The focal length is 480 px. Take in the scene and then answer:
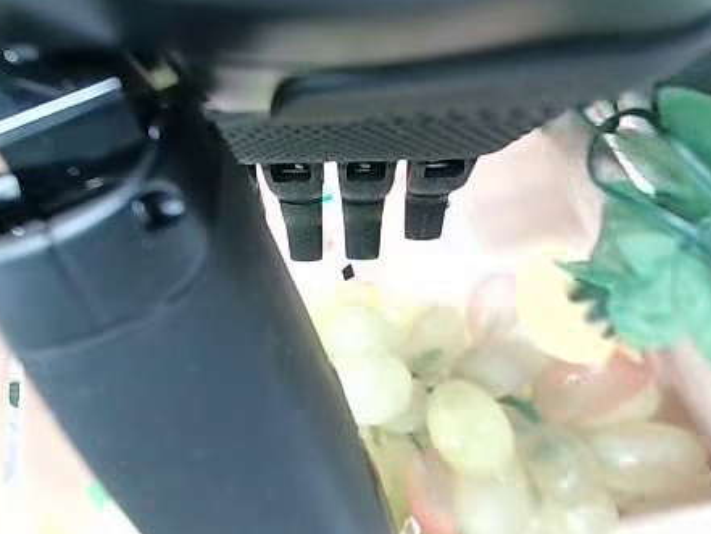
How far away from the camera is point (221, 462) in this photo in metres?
0.065

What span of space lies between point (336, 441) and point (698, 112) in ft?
0.307

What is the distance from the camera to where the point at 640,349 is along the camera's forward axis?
0.125 metres

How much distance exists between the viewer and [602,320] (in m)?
0.126

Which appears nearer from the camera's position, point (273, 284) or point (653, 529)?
point (273, 284)

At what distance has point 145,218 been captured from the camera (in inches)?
1.98

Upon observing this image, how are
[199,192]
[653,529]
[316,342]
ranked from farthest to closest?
1. [653,529]
2. [316,342]
3. [199,192]

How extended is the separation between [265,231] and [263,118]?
0.049 ft

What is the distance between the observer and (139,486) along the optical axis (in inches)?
2.53

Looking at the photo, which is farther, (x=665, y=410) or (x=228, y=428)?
(x=665, y=410)

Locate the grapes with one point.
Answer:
[473,442]

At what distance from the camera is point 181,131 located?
0.053 meters

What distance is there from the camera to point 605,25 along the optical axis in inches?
1.99

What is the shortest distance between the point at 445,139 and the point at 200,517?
0.224 feet

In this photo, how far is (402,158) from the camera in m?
0.088

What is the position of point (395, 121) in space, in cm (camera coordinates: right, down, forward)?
(0.6, -2.1, 7.2)

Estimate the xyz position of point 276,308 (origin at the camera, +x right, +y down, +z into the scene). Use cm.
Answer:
(-1.1, 0.6, 6.5)

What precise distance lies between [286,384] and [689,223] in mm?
94
